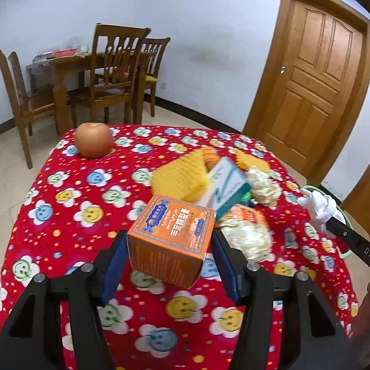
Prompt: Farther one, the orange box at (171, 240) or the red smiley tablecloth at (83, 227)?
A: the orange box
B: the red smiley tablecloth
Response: B

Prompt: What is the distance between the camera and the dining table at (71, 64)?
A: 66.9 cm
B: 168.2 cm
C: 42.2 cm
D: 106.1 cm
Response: A

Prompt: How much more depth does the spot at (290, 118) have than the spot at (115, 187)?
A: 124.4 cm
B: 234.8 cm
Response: A

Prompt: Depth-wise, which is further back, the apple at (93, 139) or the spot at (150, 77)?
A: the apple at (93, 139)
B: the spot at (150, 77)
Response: B

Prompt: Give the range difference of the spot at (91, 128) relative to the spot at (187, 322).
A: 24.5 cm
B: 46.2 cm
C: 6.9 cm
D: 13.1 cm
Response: D

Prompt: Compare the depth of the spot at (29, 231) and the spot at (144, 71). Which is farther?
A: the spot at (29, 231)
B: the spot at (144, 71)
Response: B

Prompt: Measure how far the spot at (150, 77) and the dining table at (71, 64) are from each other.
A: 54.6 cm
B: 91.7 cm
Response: B

